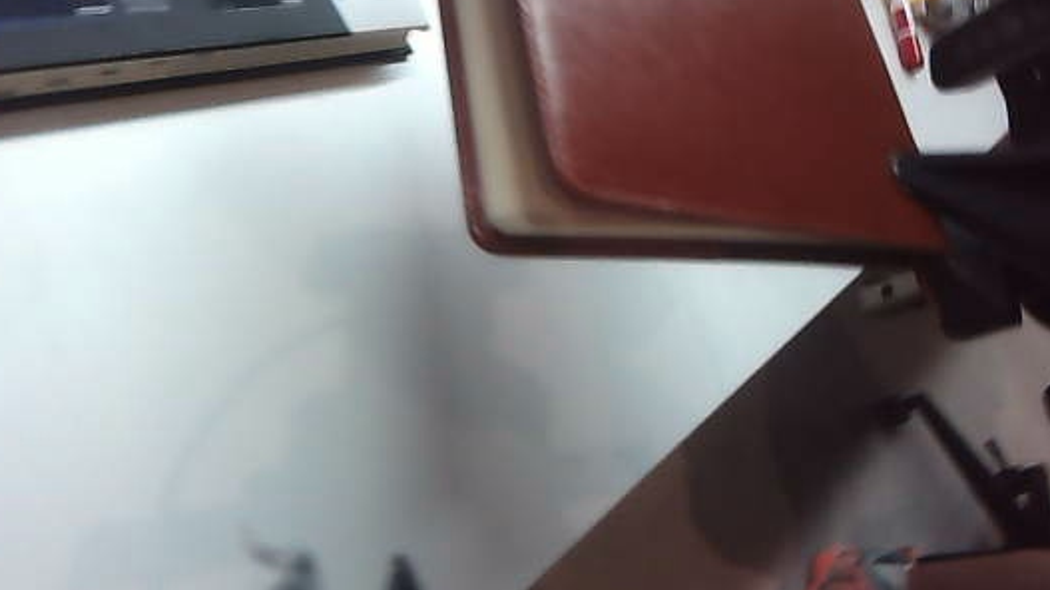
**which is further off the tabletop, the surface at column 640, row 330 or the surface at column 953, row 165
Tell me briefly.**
The surface at column 953, row 165 is higher.

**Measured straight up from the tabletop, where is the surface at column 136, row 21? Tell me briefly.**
It's 2.3 centimetres up.

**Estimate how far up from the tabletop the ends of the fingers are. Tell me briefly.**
The drop is 19.1 centimetres.

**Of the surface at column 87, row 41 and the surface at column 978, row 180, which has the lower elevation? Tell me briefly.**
The surface at column 87, row 41 is lower.

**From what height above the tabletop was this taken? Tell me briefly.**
It's 28.1 centimetres up.

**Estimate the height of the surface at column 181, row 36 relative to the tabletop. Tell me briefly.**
Its height is 2.3 centimetres.

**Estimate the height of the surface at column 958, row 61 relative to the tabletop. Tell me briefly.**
It's 16.4 centimetres up.

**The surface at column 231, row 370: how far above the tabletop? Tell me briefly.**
It's 0.0 centimetres up.

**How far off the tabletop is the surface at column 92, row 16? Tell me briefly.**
It's 2.3 centimetres up.

